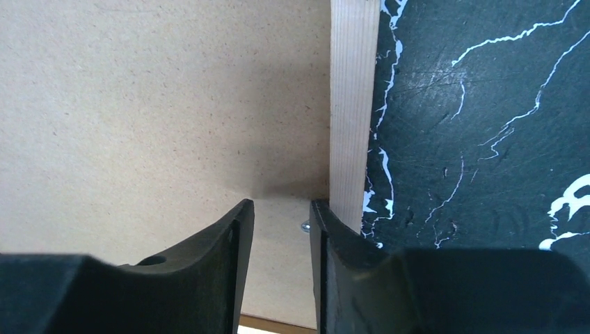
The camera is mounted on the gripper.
### Which is at less depth: the spot at pixel (32,44) or the spot at pixel (540,25)? Tell me briefly.
It's the spot at pixel (540,25).

### Can you measure the spot at pixel (282,188) to the spot at pixel (61,118)? Tell me briefly.
About 12.1 centimetres, straight-line.

### More than 36 centimetres between the camera and the spot at pixel (257,315)?
no

### At what distance from the camera does the spot at pixel (282,188) appear? Tell me briefly.
The camera is 15.2 centimetres from the spot at pixel (282,188).

### From the camera's point of view, is the spot at pixel (58,84) more than 7 centimetres away?
yes

### How far apart, point to point, are the spot at pixel (58,84) and the spot at pixel (540,25)? Tell me briefly.
Best guess: 19.8 centimetres.

### Could you estimate how far the spot at pixel (61,118) is from the camera? Tell me briefly.
Roughly 15.5 centimetres from the viewpoint.

